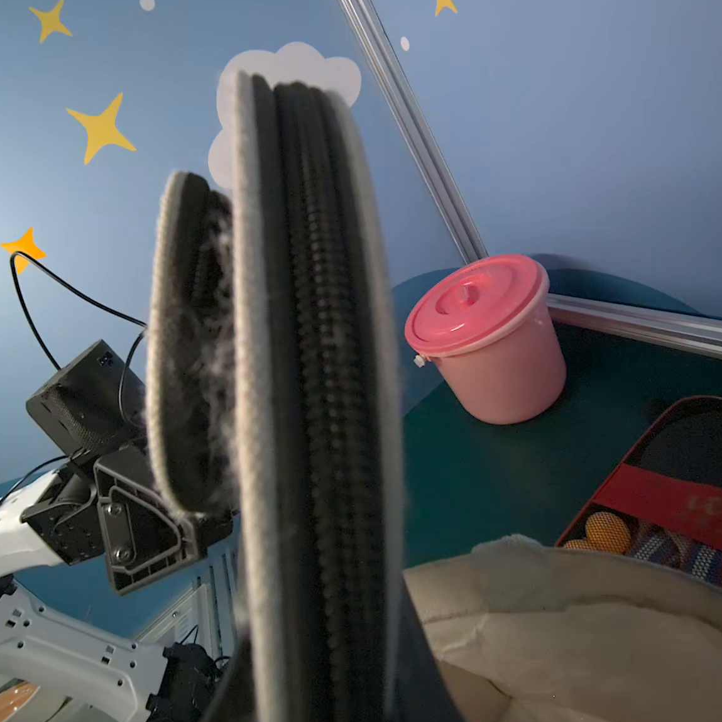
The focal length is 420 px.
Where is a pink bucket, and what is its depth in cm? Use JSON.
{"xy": [479, 327], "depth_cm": 57.8}
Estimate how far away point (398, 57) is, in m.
0.691
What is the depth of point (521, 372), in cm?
60.0
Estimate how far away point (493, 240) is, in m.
0.767
